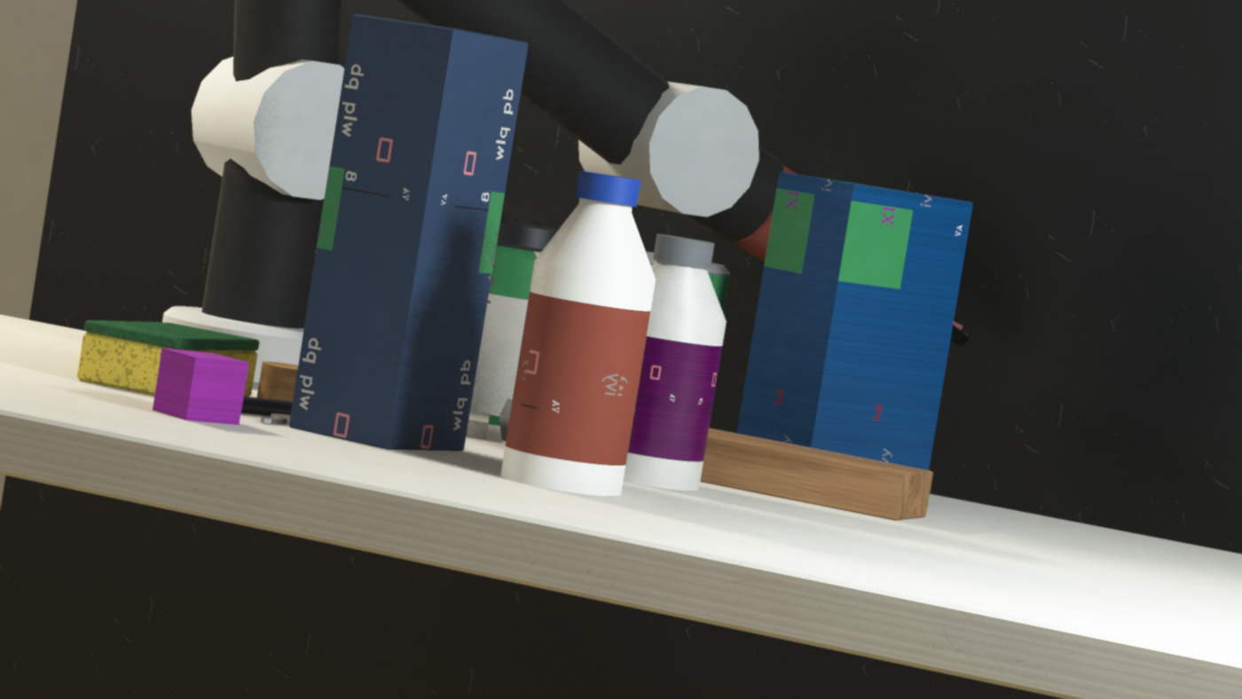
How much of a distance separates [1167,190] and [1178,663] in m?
0.901

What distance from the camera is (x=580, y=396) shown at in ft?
5.813

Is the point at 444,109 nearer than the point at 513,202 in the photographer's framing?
Yes

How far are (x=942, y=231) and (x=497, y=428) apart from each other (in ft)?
0.902

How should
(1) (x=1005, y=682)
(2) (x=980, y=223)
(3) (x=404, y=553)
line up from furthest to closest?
(2) (x=980, y=223)
(3) (x=404, y=553)
(1) (x=1005, y=682)

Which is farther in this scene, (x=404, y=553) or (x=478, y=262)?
(x=478, y=262)

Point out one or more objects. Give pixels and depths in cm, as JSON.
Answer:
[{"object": "block", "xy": [815, 476], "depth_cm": 191.3}]

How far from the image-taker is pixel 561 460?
1.774m

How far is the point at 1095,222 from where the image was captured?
2.406 metres

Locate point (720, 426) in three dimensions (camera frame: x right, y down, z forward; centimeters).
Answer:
(6.8, 5.2, 250.0)

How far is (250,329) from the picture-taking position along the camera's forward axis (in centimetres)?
206.9

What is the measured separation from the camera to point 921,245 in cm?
200.5

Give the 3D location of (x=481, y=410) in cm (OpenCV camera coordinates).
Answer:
(-7.9, 3.4, 207.9)

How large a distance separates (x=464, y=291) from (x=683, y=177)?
0.359 meters

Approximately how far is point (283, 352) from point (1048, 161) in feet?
1.959

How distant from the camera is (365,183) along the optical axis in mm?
1853

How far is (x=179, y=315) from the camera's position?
208.8 centimetres

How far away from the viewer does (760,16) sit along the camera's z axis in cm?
249.0
